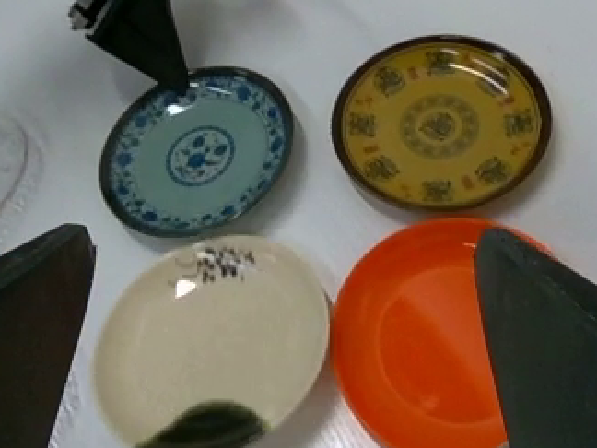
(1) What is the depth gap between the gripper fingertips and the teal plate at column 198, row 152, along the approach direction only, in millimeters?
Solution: Approx. 267 millimeters.
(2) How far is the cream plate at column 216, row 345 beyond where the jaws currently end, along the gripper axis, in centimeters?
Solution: 11.9 centimeters forward.
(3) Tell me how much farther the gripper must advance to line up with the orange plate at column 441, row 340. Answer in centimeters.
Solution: The orange plate at column 441, row 340 is 10.9 centimeters ahead.
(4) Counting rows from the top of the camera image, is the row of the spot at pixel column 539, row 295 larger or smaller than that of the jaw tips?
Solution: The row number is larger for the spot at pixel column 539, row 295.
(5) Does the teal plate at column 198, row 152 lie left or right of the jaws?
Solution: From what I can see, left.
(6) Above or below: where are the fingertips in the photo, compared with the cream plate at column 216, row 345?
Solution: The fingertips appear above the cream plate at column 216, row 345 in the photo.
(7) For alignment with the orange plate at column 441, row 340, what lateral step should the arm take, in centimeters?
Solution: Something like 8.4 centimeters right.
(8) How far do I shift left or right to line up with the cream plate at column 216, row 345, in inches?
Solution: Maybe 2.1 inches left.
